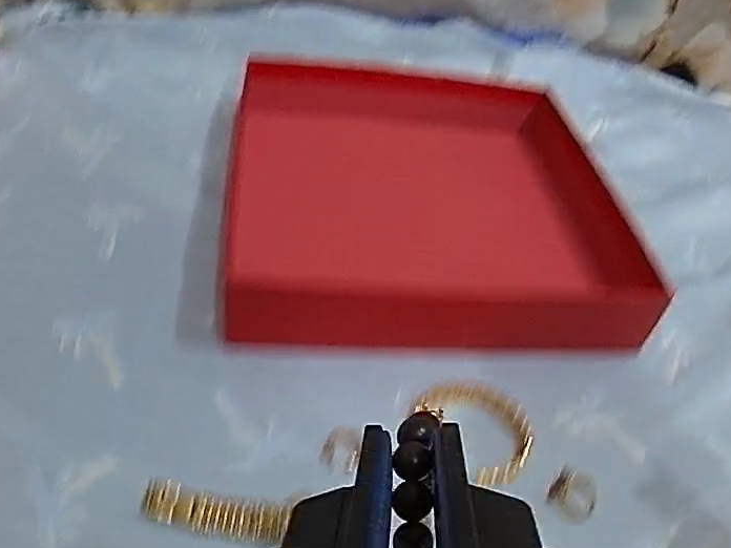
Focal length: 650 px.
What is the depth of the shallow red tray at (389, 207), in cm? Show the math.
Physical span ~ 25.8 cm
Edge pixels: (226, 200), (625, 216)
Span in the image = sqrt((625 - 226)**2 + (216 - 200)**2) = 399 px
Depth = focal length * physical span / span in the image = 650 * 25.8 / 399 = 42.0 cm
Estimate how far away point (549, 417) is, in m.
0.325
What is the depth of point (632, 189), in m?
0.505
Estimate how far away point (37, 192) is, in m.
0.370
